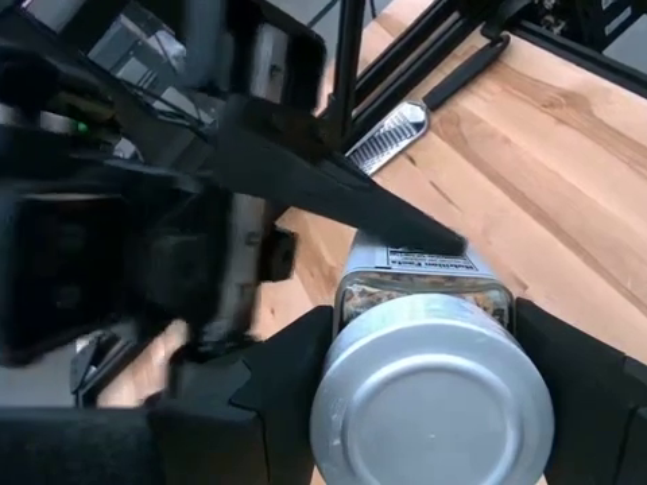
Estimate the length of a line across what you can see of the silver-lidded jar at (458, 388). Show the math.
Physical span ≈ 3.8 cm
Edge pixels: (318, 388), (546, 388)
Apparent span = 546 - 318 = 228 px
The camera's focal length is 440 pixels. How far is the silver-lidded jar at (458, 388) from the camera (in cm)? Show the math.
Depth = focal length · physical span / apparent span = 440 · 3.8 / 228 = 7.3 cm
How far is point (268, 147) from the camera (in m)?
0.131
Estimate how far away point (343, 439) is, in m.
0.073
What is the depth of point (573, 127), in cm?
40.2
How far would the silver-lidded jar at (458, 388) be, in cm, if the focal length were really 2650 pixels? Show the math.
Depth = focal length · physical span / apparent span = 2650 · 3.8 / 228 = 44.2 cm
